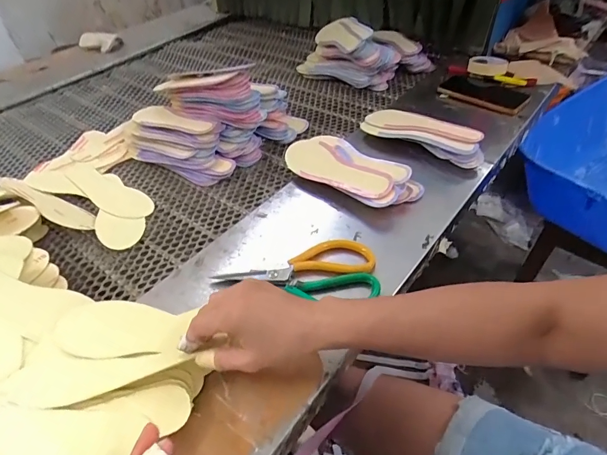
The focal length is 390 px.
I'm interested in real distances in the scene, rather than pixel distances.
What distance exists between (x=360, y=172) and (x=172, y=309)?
302 mm

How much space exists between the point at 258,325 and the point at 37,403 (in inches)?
7.91

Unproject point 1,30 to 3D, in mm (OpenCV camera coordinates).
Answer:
(-1086, -710, 1417)

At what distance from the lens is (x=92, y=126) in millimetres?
829

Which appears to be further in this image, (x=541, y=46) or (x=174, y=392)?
(x=541, y=46)

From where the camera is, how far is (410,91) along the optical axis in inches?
31.22

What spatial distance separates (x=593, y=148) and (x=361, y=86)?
23.45 inches

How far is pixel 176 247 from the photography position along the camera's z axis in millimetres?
556

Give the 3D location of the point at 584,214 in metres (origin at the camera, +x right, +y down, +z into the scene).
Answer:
(0.567, -0.026, 0.797)

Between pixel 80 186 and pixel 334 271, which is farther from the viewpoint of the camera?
pixel 80 186

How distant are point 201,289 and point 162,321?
59 mm

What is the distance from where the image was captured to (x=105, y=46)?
3.631 ft

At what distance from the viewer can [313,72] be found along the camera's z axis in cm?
89.6

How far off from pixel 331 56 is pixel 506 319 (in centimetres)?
69.9

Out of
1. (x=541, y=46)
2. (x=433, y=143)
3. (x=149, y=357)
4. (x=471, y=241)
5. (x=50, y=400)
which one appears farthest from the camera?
(x=471, y=241)

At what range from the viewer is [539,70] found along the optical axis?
2.623 feet

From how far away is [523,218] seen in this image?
145.7 cm

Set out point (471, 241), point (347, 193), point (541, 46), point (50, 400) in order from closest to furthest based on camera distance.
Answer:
1. point (50, 400)
2. point (347, 193)
3. point (541, 46)
4. point (471, 241)

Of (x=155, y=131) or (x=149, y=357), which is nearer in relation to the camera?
(x=149, y=357)

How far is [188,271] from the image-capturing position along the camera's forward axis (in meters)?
0.49

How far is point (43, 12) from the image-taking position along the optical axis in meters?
1.62

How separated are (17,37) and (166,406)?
6.069 feet

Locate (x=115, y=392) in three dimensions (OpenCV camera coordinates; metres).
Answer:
(-0.167, 0.147, 0.351)
